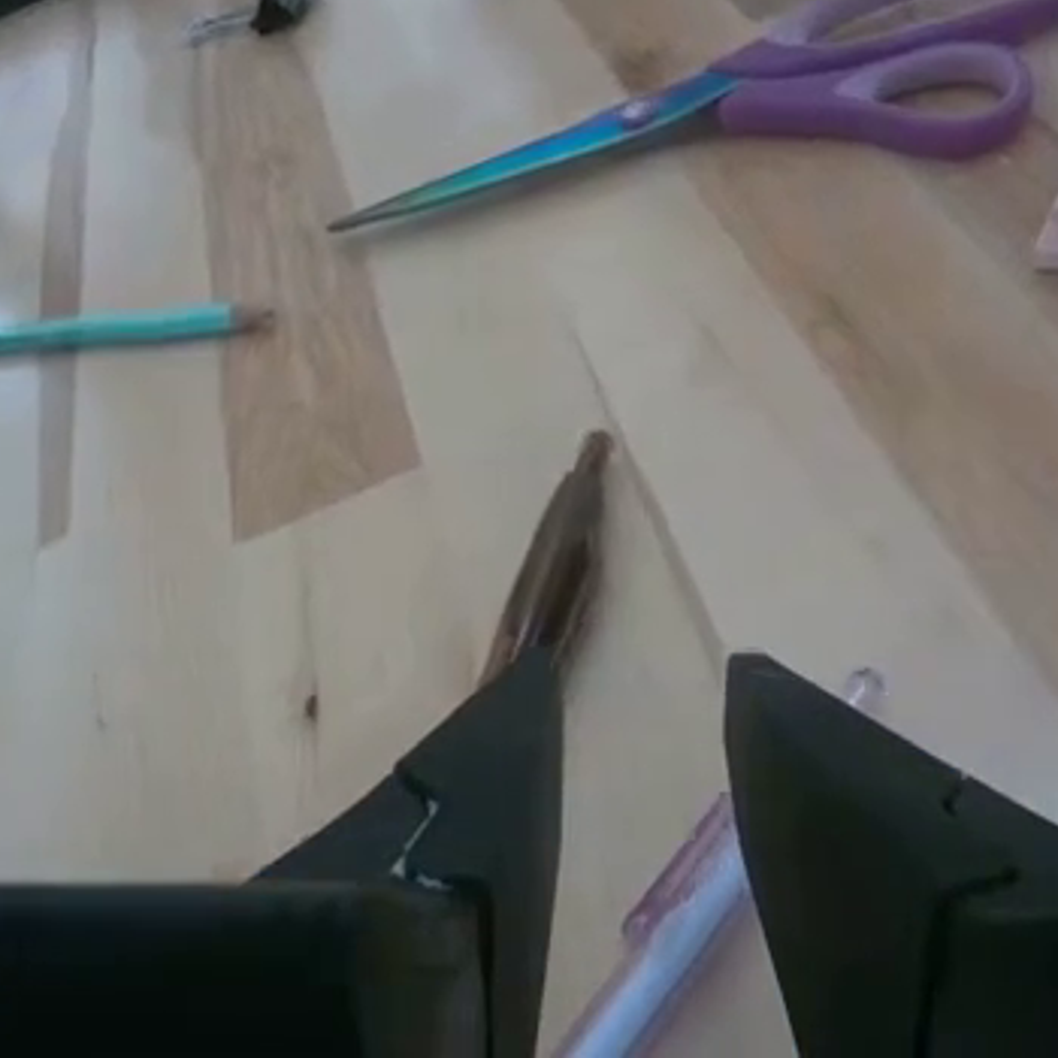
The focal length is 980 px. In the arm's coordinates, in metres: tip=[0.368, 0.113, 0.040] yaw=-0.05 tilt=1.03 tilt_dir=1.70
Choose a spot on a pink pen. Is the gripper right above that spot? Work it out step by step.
Pink pen: at (675, 923)
Going straight down, the gripper lands at: (721, 852)
Offset right in the picture ≈ -0.007 m
Offset up in the picture ≈ -0.010 m
Picture right, in the arm's axes = (cos(yaw), sin(yaw)) = (cos(-0.05), sin(-0.05)) = (0.999, -0.050)
Picture up, in the arm's axes = (-sin(yaw), cos(yaw)) = (0.050, 0.999)
Move = offset right × picture right + offset up × picture up = -0.007 × (0.999, -0.050) + (-0.010) × (0.050, 0.999) = (-0.007, -0.010) m
New position = tip + move = (0.368, 0.113) + (-0.007, -0.010) = (0.361, 0.103) m
Distance to move = √((-0.007)² + (-0.010)²) = 0.012 m
Lined up (within 0.02 m)? 0.012 < 0.02, so yes
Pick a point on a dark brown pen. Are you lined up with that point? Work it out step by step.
Dark brown pen: at (554, 590)
Going straight down, the gripper lands at: (721, 852)
Offset right in the picture ≈ -0.026 m
Offset up in the picture ≈ 0.050 m
Picture right, in the arm's axes = (cos(yaw), sin(yaw)) = (cos(-0.05), sin(-0.05)) = (0.999, -0.050)
Picture up, in the arm's axes = (-sin(yaw), cos(yaw)) = (0.050, 0.999)
Move = offset right × picture right + offset up × picture up = -0.026 × (0.999, -0.050) + 0.050 × (0.050, 0.999) = (-0.023, 0.051) m
New position = tip + move = (0.368, 0.113) + (-0.023, 0.051) = (0.345, 0.164) m
Distance to move = √((-0.023)² + 0.051²) = 0.056 m
Lined up (within 0.02 m)? 0.056 ≥ 0.02, so no
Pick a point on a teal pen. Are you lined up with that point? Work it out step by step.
Teal pen: at (164, 327)
Going straight down, the gripper lands at: (721, 852)
Offset right in the picture ≈ -0.141 m
Offset up in the picture ≈ 0.157 m
Picture right, in the arm's axes = (cos(yaw), sin(yaw)) = (cos(-0.05), sin(-0.05)) = (0.999, -0.050)
Picture up, in the arm's axes = (-sin(yaw), cos(yaw)) = (0.050, 0.999)
Move = offset right × picture right + offset up × picture up = -0.141 × (0.999, -0.050) + 0.157 × (0.050, 0.999) = (-0.133, 0.164) m
New position = tip + move = (0.368, 0.113) + (-0.133, 0.164) = (0.235, 0.277) m
Distance to move = √((-0.133)² + 0.164²) = 0.211 m
Lined up (within 0.02 m)? 0.211 ≥ 0.02, so no
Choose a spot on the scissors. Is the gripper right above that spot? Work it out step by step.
Scissors: at (802, 86)
Going straight down, the gripper lands at: (721, 852)
Offset right in the picture ≈ 0.041 m
Offset up in the picture ≈ 0.188 m
Picture right, in the arm's axes = (cos(yaw), sin(yaw)) = (cos(-0.05), sin(-0.05)) = (0.999, -0.050)
Picture up, in the arm's axes = (-sin(yaw), cos(yaw)) = (0.050, 0.999)
Move = offset right × picture right + offset up × picture up = 0.041 × (0.999, -0.050) + 0.188 × (0.050, 0.999) = (0.050, 0.186) m
New position = tip + move = (0.368, 0.113) + (0.050, 0.186) = (0.418, 0.299) m
Distance to move = √(0.050² + 0.186²) = 0.193 m
Lined up (within 0.02 m)? 0.193 ≥ 0.02, so no
